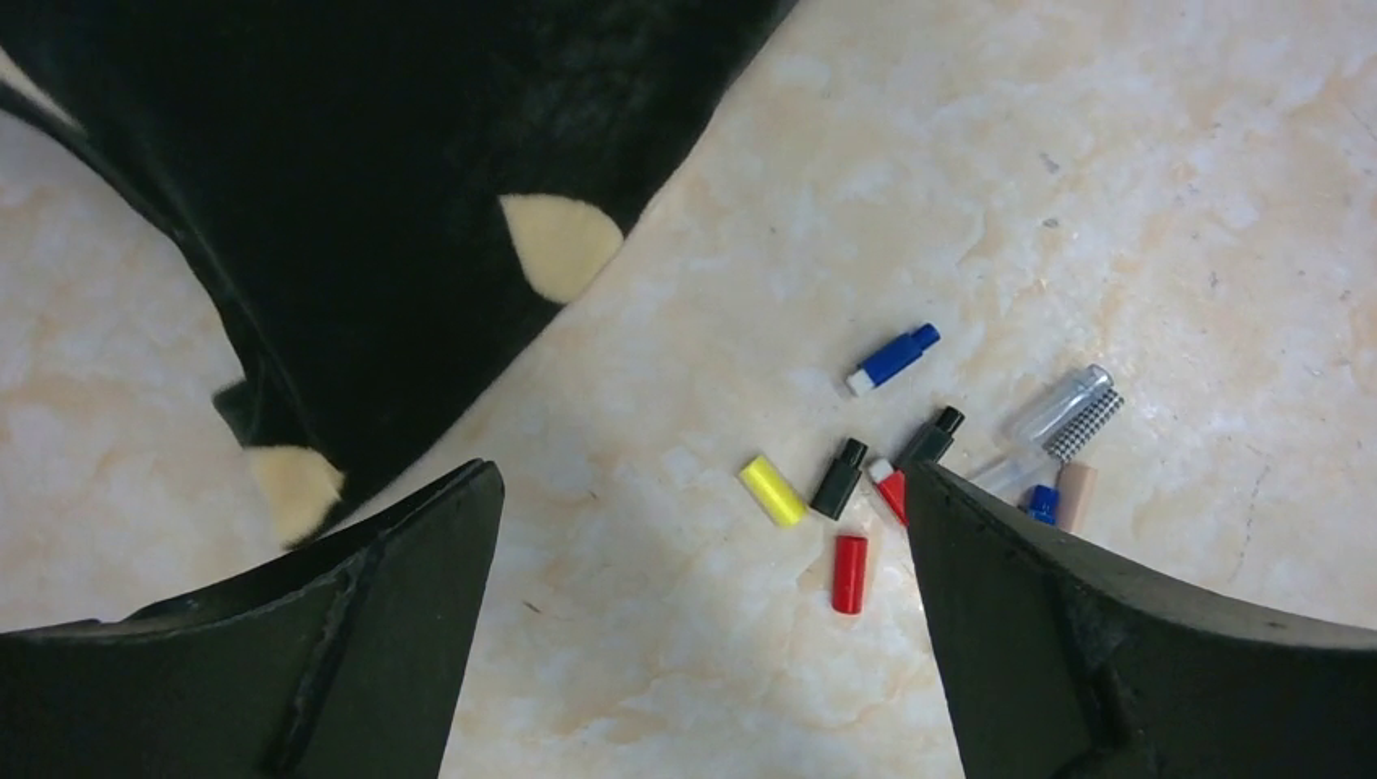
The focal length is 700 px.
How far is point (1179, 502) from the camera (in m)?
0.281
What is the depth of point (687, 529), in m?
0.299
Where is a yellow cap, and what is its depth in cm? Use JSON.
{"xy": [762, 479], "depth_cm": 28.8}
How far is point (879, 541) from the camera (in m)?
0.291
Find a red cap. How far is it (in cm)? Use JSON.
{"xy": [848, 572], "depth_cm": 28.3}
